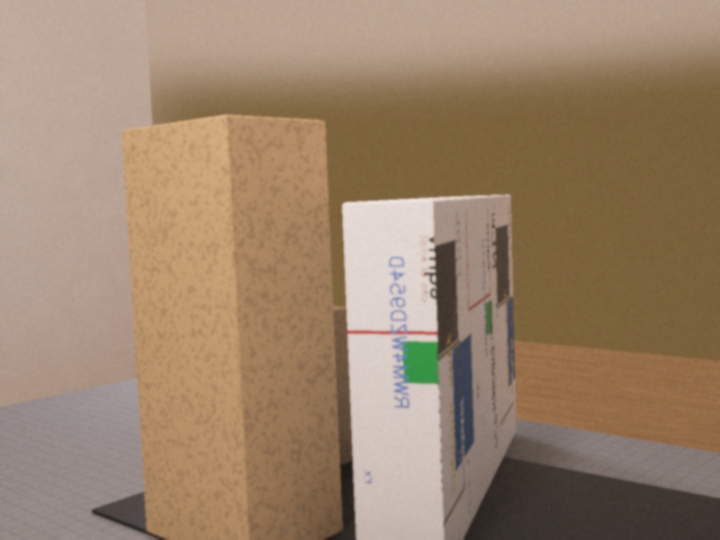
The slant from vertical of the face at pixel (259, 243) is 0°.
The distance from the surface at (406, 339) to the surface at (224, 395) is 0.085 metres.
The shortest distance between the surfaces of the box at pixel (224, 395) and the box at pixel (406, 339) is 0.020 metres.
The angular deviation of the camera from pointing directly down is 85°.
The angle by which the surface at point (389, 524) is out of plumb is 0°.
